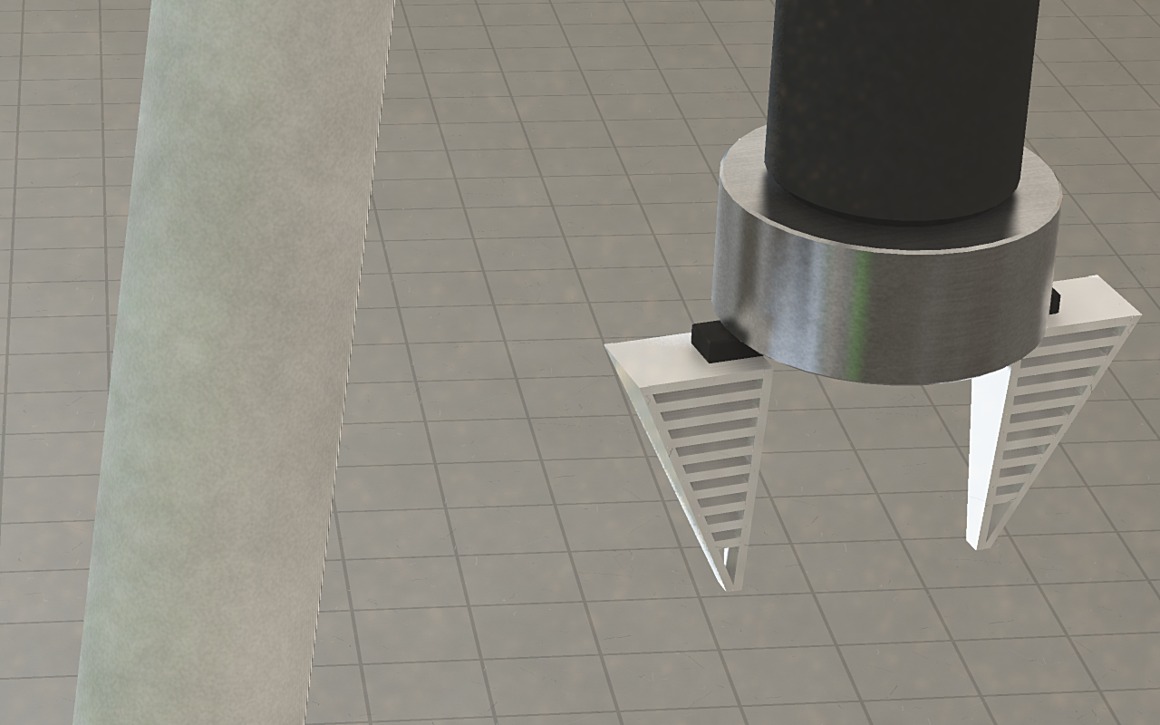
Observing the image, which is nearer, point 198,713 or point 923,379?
point 198,713

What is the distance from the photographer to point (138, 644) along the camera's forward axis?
0.66 metres

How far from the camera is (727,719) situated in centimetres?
127.3

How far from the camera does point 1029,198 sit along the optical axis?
2.764 ft

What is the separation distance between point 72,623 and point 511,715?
18.3 centimetres

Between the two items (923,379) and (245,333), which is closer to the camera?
(245,333)

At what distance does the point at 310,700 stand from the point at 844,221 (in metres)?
0.51

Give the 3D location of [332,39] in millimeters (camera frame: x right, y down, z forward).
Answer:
(-45, -59, 631)

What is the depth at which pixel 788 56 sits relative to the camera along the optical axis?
32.32 inches

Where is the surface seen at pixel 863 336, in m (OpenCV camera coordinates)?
(0.067, -0.006, 0.824)

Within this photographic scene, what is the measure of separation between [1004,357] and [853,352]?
39 millimetres

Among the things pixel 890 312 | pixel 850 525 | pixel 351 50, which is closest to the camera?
pixel 351 50

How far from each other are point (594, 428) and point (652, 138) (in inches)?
15.83

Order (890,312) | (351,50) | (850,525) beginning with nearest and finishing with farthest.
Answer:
(351,50) → (890,312) → (850,525)

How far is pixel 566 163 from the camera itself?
1.85 metres

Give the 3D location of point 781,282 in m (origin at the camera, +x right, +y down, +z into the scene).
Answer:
(0.048, -0.019, 0.828)

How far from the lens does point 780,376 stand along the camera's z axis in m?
1.58

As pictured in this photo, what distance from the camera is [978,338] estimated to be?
829mm

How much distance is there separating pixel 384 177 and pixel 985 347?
1.01 m

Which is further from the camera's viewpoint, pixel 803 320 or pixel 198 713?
pixel 803 320

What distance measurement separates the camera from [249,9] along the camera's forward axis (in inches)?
24.65

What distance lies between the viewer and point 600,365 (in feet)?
5.20

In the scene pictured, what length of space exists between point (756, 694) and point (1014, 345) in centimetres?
47.2
